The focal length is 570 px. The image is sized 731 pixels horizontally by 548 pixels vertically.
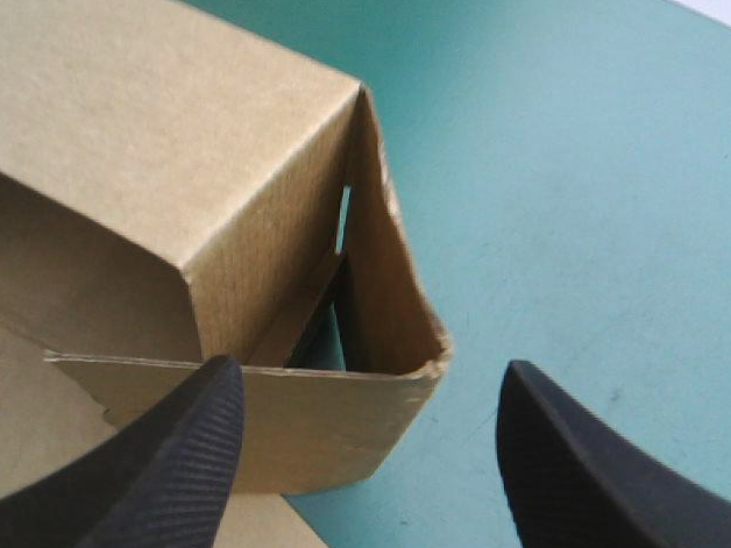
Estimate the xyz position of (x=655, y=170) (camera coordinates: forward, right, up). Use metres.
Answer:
(0.413, 0.208, 0.075)

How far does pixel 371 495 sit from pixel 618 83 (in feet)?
1.16

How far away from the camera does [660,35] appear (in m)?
0.47

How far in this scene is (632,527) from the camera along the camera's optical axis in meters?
0.07

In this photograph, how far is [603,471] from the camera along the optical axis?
80 millimetres

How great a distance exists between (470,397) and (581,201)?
16.1cm

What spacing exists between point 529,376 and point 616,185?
1.113 ft

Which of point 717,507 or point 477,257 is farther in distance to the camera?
point 477,257

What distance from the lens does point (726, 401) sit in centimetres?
35.1

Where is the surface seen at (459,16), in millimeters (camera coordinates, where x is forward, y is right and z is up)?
(460, 76, 209)

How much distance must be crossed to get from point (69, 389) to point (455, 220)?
252 millimetres

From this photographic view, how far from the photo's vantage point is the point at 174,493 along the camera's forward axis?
0.278 ft

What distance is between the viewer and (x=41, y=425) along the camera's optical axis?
1.022 feet

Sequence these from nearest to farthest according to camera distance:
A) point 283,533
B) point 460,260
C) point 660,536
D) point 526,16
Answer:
point 660,536 → point 283,533 → point 460,260 → point 526,16

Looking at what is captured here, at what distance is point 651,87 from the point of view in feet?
1.46

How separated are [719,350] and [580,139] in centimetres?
16.9

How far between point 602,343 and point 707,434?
0.245 feet

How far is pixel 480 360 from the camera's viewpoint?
348 millimetres

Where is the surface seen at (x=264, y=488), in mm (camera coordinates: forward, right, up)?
(300, -51, -109)

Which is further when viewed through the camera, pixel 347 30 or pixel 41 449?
pixel 347 30

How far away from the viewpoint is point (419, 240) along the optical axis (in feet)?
1.24

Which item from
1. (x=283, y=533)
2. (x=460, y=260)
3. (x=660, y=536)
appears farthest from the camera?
(x=460, y=260)

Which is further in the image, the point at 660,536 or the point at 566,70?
the point at 566,70
